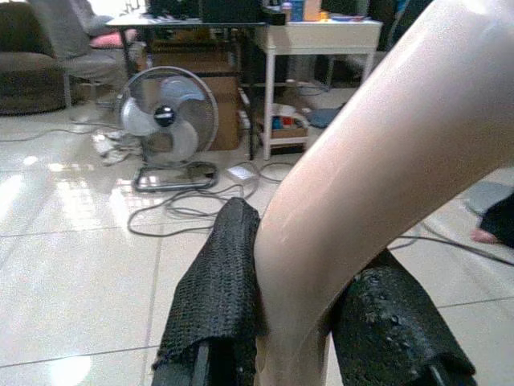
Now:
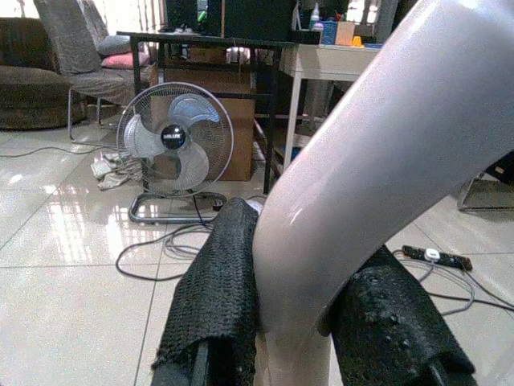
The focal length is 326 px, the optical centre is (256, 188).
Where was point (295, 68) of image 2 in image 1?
[268, 46]
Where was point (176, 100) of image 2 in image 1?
[164, 83]
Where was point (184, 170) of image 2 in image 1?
[177, 144]
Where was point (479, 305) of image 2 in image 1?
[421, 241]
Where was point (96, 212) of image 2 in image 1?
[104, 186]
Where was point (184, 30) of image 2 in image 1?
[166, 17]
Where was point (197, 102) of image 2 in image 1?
[183, 83]
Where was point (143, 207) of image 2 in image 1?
[144, 179]
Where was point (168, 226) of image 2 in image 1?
[167, 193]
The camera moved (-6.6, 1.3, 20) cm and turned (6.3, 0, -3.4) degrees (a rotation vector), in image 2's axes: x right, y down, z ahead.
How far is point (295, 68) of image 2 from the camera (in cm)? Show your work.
In image 1: (268, 46)
Lens distortion: small
Corrected for the turn = (268, 46) rotated by (-6.3, 0, 3.4) degrees = (275, 88)
Parallax in x = 275 − 295 = -20 px
Pixels from centre = 275 − 256 = 19 px
Depth = (focal length × move right − pixels from centre × move ahead) ÷ parallax = (326 × (-6.6) − 19 × 20) ÷ (-20) = (-2151.6 − 380) ÷ (-20) = -2531.6 ÷ (-20) = 126.6 cm
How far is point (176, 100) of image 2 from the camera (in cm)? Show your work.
In image 1: (164, 83)
Lens distortion: small
Corrected for the turn = (164, 83) rotated by (-6.3, 0, 3.4) degrees = (172, 116)
Parallax in y = 116 − 100 = 16 px
Pixels from centre = 116 − 188 = -72 px
Depth = (focal length × move down − pixels from centre × move ahead) ÷ parallax = (326 × 1.3 − (-72) × 20) ÷ 16 = (423.8 − (-1440)) ÷ 16 = 1863.8 ÷ 16 = 116.5 cm
